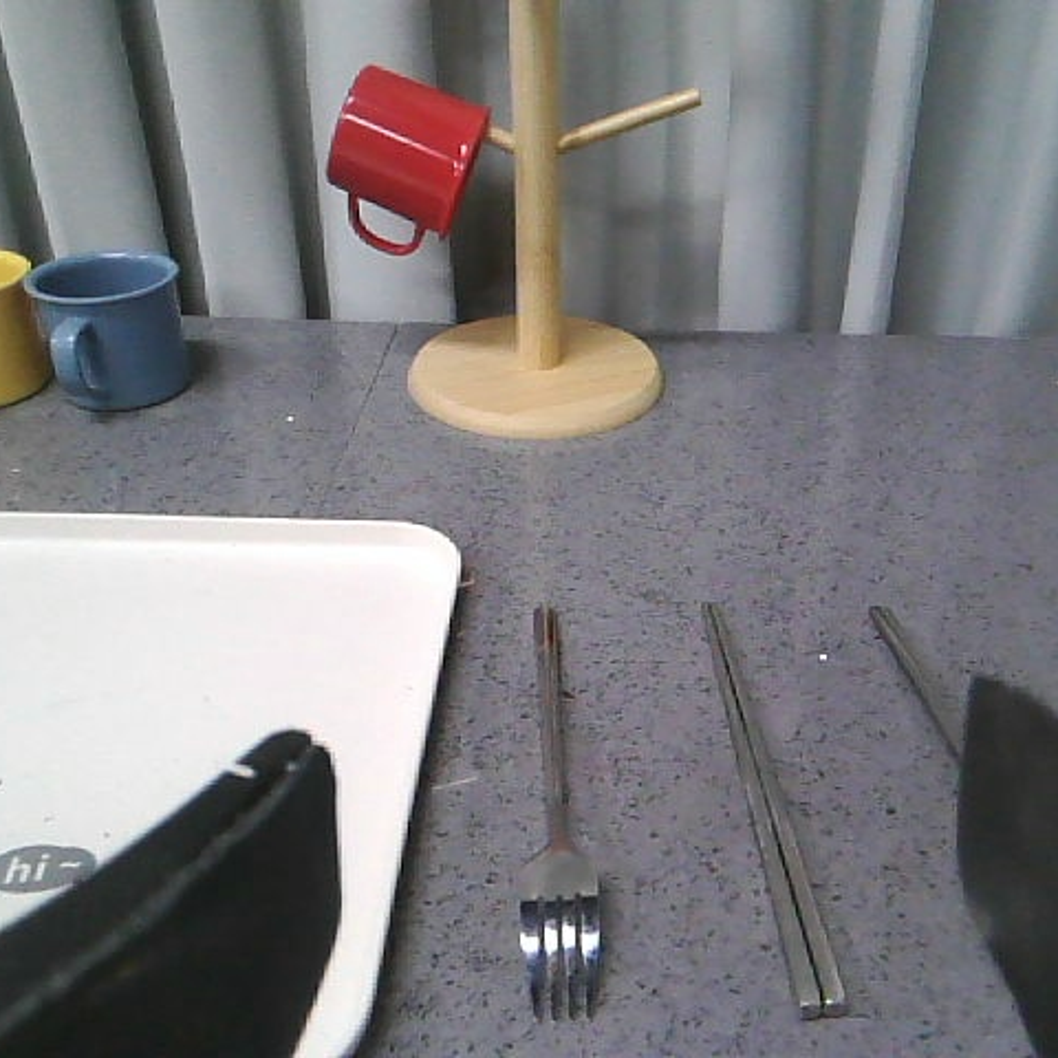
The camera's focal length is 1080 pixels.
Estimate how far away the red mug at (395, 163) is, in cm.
52.8
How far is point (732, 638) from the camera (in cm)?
45.2
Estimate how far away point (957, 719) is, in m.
0.41
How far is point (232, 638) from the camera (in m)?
0.44
